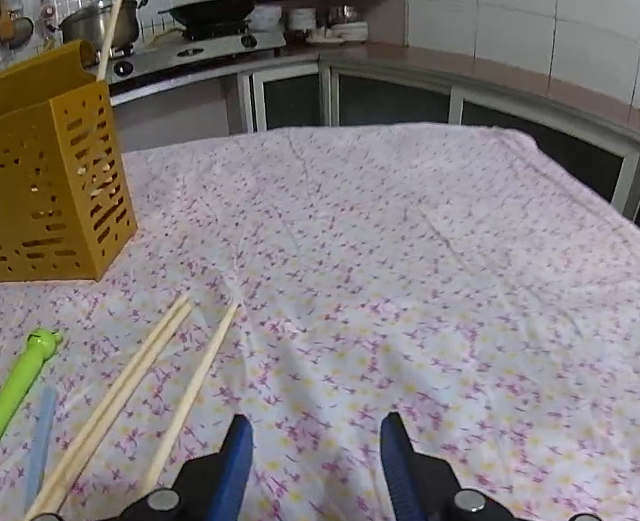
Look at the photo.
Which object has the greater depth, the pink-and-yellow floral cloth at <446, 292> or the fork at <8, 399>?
the pink-and-yellow floral cloth

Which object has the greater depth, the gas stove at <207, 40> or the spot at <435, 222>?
the gas stove at <207, 40>

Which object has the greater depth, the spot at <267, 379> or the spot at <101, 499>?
the spot at <267, 379>

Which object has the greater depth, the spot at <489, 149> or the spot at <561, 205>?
the spot at <489, 149>

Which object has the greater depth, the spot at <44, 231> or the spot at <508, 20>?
the spot at <508, 20>

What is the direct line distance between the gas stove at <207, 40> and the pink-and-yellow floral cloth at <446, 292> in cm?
about 118.8 centimetres

